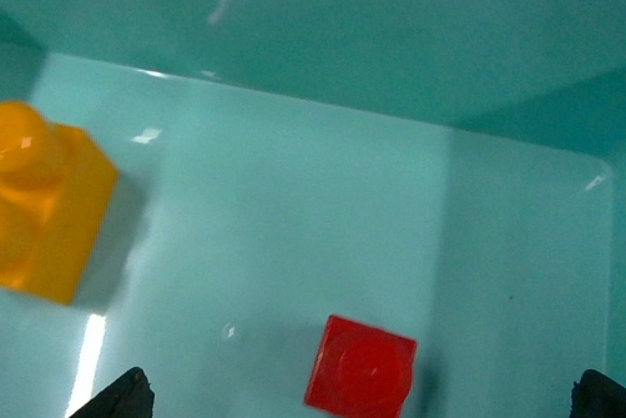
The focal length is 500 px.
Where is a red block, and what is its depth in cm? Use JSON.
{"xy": [362, 374], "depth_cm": 14.1}
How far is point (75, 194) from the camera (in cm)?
18.3
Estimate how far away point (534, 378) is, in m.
0.19
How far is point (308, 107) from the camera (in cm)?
22.1
